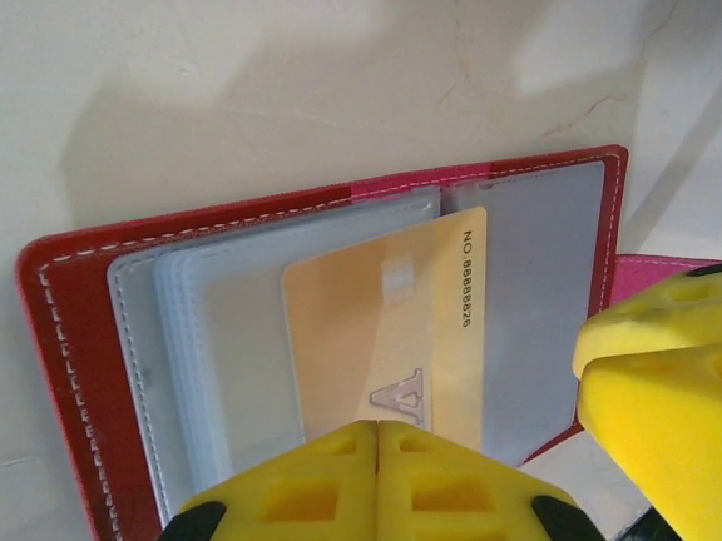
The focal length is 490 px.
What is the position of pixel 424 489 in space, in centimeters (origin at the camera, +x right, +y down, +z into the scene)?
(0.9, 3.2, 7.1)

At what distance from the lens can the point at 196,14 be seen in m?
0.08

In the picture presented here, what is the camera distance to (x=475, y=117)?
0.12 meters

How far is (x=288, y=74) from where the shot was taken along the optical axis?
0.09m

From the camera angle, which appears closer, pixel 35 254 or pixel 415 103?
pixel 35 254

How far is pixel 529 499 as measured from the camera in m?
0.06

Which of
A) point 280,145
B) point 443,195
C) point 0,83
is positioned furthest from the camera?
point 443,195

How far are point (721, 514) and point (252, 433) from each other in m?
0.08

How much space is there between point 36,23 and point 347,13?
0.05 meters

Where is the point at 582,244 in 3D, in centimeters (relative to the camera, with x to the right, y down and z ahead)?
(6.9, -0.8, 15.1)

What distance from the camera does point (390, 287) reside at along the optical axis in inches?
4.06

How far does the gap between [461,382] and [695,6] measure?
0.15 metres

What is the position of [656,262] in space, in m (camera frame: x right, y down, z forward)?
(0.103, -0.003, 0.169)

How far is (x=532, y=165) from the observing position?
5.20 inches

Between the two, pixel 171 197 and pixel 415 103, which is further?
pixel 415 103

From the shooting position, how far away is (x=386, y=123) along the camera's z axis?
0.10m

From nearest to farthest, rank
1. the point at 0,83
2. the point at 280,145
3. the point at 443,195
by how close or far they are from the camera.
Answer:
the point at 0,83, the point at 280,145, the point at 443,195

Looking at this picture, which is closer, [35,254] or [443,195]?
[35,254]

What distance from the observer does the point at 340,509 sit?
0.207 feet

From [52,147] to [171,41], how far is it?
0.02 m

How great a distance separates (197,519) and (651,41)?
18.2 cm

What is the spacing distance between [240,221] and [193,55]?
1.11 inches

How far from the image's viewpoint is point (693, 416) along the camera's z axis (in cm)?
8.1
